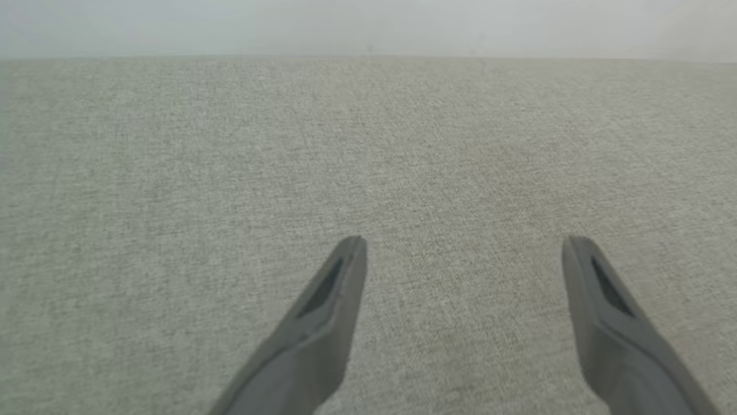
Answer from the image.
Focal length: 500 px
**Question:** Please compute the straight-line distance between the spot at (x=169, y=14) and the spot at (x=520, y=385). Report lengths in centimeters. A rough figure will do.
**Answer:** 37 cm

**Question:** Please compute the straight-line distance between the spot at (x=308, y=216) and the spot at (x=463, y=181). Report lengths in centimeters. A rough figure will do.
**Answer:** 6 cm

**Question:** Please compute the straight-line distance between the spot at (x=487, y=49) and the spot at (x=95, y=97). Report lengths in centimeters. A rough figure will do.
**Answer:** 35 cm

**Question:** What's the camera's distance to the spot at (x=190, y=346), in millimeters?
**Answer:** 134 mm

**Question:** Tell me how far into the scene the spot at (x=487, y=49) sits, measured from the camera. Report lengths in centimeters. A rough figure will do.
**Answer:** 47 cm

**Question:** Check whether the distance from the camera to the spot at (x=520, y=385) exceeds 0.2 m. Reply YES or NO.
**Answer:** NO

